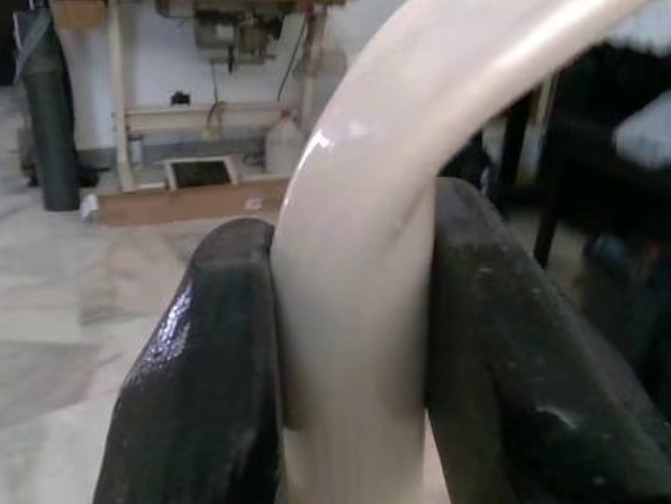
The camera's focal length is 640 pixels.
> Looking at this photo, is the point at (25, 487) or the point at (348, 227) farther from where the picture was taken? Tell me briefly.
The point at (25, 487), by depth.
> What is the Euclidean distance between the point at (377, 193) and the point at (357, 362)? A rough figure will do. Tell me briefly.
Straight line: 0.02 m.
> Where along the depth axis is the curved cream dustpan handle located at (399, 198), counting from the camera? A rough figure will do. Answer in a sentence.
The camera is 0.07 m from the curved cream dustpan handle located at (399, 198).
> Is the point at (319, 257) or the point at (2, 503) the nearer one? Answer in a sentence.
The closer one is the point at (319, 257).
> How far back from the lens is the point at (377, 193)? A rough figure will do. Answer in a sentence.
I'd say 0.07 m.
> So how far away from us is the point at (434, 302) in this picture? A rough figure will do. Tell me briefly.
Estimated at 0.07 m.
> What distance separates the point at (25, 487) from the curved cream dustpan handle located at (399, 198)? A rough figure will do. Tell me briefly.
About 1.15 m apart.
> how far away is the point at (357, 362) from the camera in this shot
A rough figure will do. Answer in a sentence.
It's roughly 0.08 m from the lens.
